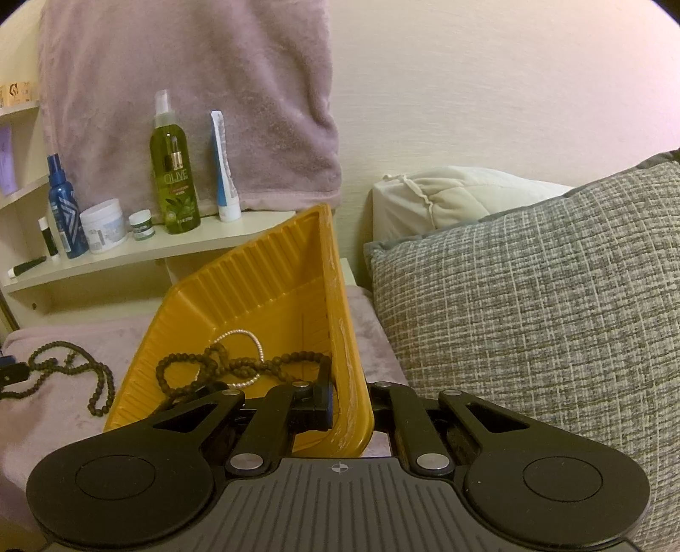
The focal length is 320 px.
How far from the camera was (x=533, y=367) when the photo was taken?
0.629 feet

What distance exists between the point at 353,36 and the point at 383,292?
0.335 m

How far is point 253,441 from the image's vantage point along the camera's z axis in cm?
6.2

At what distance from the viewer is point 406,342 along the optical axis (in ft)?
0.944

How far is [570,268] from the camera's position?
7.67 inches

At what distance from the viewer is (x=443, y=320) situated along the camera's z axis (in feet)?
0.846

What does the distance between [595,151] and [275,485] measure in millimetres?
733

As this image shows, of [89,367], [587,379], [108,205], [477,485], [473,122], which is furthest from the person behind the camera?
[473,122]

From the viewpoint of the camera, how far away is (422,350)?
0.267 metres

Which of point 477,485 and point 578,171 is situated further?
point 578,171

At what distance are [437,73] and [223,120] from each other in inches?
11.72

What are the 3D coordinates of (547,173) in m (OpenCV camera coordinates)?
(0.373, -0.220, 0.462)

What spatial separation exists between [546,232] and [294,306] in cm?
23.9

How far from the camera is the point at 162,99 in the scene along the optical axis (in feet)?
0.864

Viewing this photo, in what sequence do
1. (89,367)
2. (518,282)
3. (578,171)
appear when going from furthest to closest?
(578,171)
(89,367)
(518,282)

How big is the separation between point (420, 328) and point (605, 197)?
0.210 metres

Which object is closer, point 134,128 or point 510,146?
point 134,128

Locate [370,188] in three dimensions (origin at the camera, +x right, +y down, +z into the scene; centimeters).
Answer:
(3.9, -15.1, 44.0)

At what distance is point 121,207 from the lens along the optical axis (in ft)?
1.116

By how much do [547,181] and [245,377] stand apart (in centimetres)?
57.7

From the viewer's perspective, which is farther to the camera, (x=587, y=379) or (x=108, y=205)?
(x=108, y=205)

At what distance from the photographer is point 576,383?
0.167 metres

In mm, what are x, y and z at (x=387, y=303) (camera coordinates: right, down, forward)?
(46, 10, 326)
